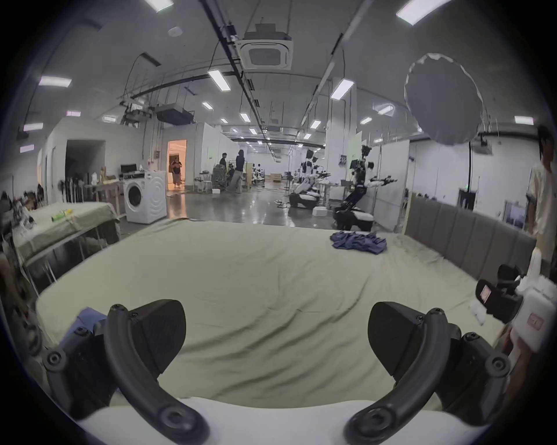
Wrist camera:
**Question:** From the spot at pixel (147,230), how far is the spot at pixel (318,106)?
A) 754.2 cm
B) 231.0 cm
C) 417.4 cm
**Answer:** A

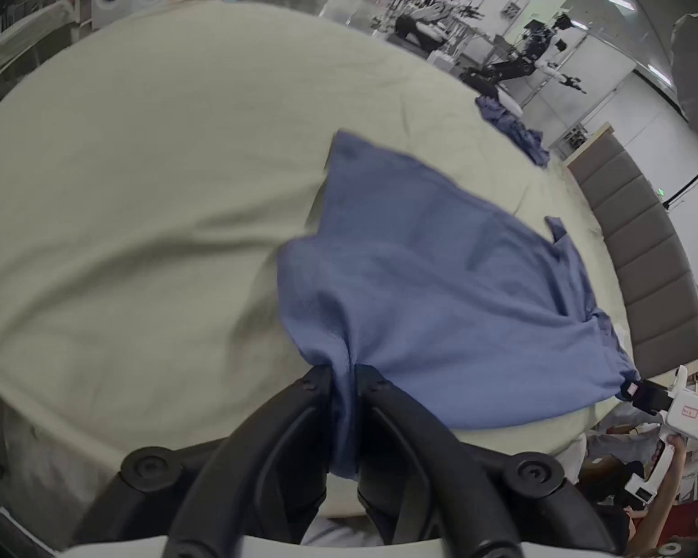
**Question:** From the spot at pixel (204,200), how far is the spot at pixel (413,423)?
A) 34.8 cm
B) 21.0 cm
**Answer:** B

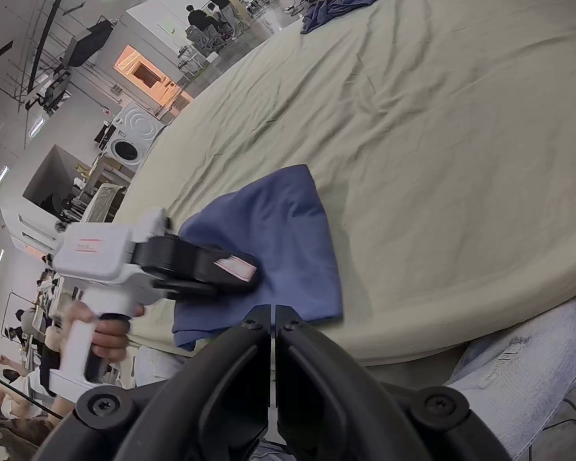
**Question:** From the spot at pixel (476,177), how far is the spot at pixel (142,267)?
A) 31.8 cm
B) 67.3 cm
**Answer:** A

